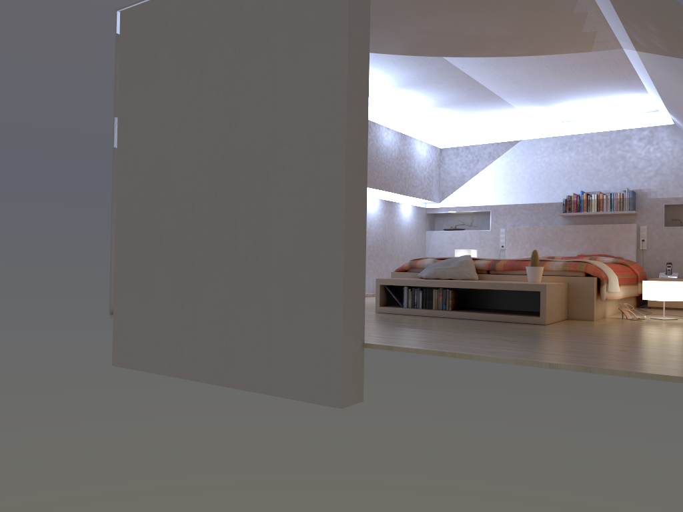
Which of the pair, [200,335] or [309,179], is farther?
[200,335]

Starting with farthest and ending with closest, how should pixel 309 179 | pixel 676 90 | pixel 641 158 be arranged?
pixel 641 158 → pixel 676 90 → pixel 309 179

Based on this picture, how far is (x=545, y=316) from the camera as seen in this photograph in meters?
4.43

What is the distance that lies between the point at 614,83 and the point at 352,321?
4686mm

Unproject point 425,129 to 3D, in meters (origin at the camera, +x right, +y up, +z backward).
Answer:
(1.20, 1.82, -8.51)

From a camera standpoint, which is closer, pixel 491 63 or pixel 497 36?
pixel 497 36

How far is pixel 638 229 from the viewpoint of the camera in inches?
291

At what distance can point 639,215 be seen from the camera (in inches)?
291

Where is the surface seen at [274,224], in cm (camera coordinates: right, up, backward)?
(-38, 18, -339)

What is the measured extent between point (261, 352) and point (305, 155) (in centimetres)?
116

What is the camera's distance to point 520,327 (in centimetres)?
427

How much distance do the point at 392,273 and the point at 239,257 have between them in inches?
104

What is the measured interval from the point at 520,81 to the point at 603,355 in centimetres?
404

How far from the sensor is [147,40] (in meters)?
4.09

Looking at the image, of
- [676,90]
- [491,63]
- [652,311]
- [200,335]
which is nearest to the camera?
[200,335]

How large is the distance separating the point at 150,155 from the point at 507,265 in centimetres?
319

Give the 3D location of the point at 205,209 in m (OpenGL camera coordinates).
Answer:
(-0.86, 0.30, -3.72)

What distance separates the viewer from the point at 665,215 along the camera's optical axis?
745 centimetres

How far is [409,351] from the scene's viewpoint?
10.2 feet

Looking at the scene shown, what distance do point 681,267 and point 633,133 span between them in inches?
69.6

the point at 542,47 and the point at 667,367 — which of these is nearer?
the point at 667,367

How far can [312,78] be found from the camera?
3256 millimetres

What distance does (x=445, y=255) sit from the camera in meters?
8.89
